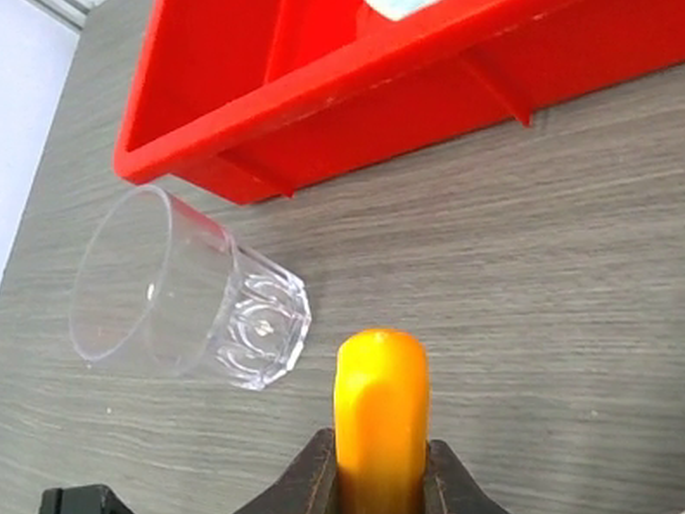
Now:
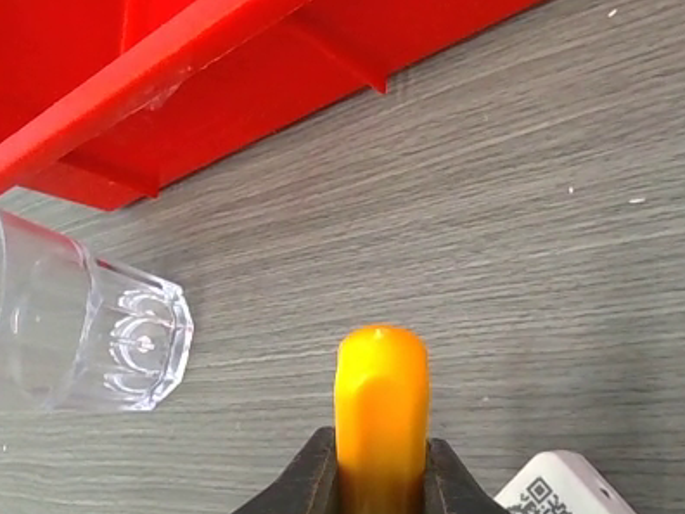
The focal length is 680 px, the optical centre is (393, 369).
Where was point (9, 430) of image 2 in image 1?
[116, 394]
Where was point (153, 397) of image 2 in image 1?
[264, 378]
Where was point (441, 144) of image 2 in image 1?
[575, 178]
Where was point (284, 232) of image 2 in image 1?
[411, 242]
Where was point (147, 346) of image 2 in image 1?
[266, 330]
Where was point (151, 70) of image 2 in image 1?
[327, 84]
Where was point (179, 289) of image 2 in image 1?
[300, 283]
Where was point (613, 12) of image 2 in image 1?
out of view
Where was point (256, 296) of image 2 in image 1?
[377, 297]
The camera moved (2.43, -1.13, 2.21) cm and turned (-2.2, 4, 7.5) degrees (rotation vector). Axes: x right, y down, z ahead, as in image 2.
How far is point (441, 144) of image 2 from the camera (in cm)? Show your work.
Same point in image 1: (575, 178)
Lens distortion: small
With the camera's turn undone = (575, 178) rotated by (2.2, -4, -7.5) degrees = (499, 134)
Shift in x = 499 − 441 = 58 px
Pixels from centre = 499 − 393 = 106 px
Depth = (focal length × move right − pixels from centre × move ahead) ÷ shift = (680 × 2.43 − 106 × 2.21) ÷ 58 = (1652.4 − 234.26) ÷ 58 = 1418.14 ÷ 58 = 24.5 cm
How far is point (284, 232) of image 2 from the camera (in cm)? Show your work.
Same point in image 1: (411, 242)
Lens distortion: small
With the camera's turn undone = (411, 242) rotated by (2.2, -4, -7.5) degrees = (345, 216)
Shift in x = 345 − 284 = 61 px
Pixels from centre = 345 − 393 = -48 px
Depth = (focal length × move right − pixels from centre × move ahead) ÷ shift = (680 × 2.43 − (-48) × 2.21) ÷ 61 = (1652.4 − (-106.08)) ÷ 61 = 1758.48 ÷ 61 = 28.8 cm
